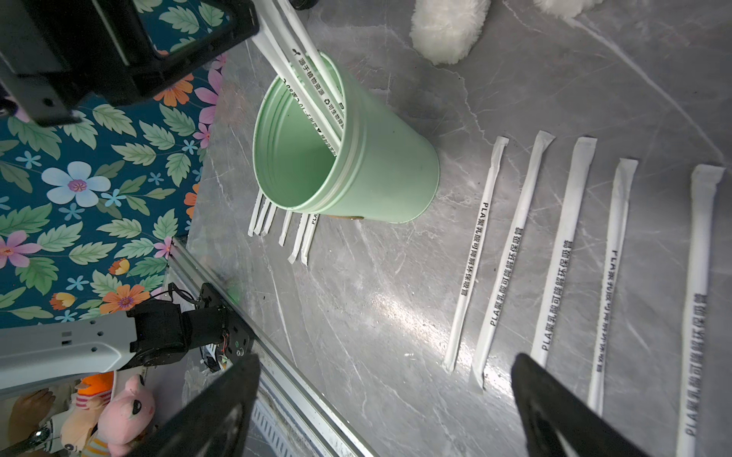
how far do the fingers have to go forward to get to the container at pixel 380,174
13.0 centimetres.
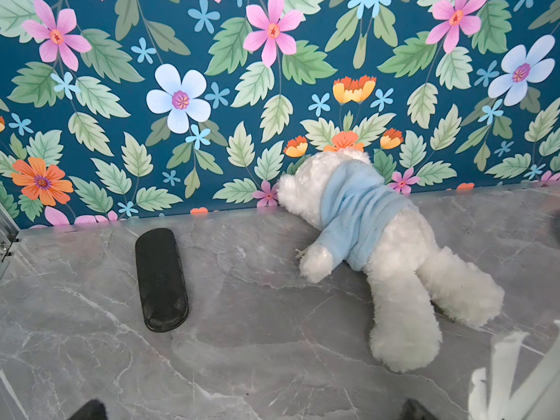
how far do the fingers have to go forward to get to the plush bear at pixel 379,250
26.5 centimetres.
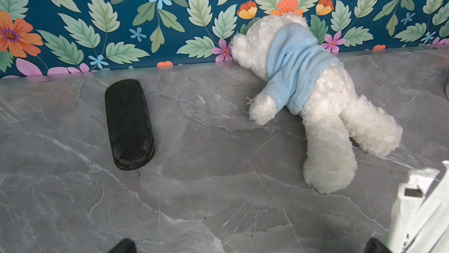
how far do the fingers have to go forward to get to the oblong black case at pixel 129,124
26.7 centimetres.
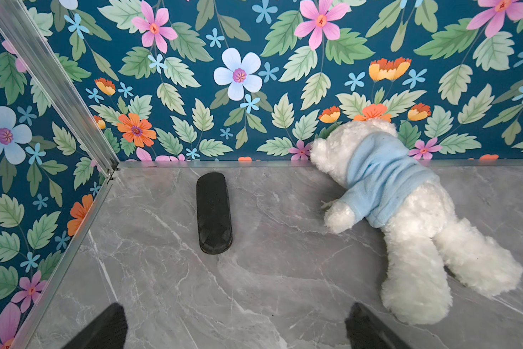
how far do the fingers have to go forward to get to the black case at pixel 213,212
29.3 centimetres.
